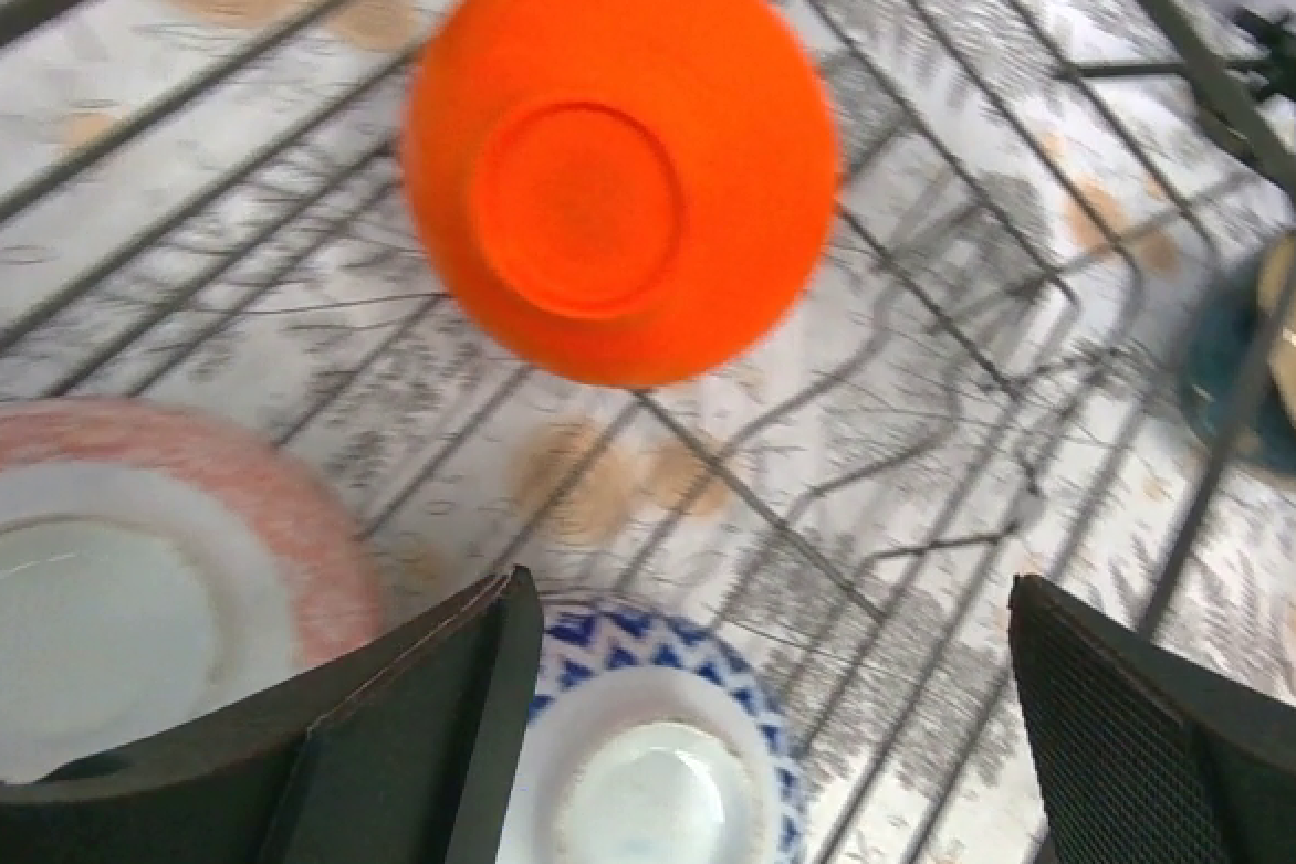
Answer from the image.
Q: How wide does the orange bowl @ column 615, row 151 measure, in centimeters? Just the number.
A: 10.2
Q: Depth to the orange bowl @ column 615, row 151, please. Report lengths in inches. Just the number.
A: 7.8
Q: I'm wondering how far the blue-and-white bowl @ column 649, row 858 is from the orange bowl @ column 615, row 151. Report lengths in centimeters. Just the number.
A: 14.9
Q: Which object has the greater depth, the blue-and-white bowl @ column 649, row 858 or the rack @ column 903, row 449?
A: rack
